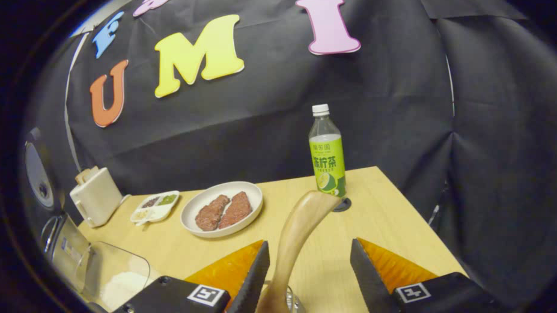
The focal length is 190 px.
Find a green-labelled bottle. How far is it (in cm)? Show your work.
Position in the image: (327, 155)
Edges: (311, 154), (342, 150)
Span in pixels = √((342 - 311)² + (154 - 150)²) = 31 px
Real span ≈ 5.8 cm
Depth = focal length · real span / span in pixels = 190 · 5.8 / 31 = 35.5 cm
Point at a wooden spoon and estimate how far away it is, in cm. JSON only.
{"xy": [296, 235], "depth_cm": 13.9}
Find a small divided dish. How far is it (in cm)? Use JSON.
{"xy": [154, 206], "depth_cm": 42.9}
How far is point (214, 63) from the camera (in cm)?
48.4
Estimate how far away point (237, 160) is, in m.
0.62
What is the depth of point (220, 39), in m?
0.45
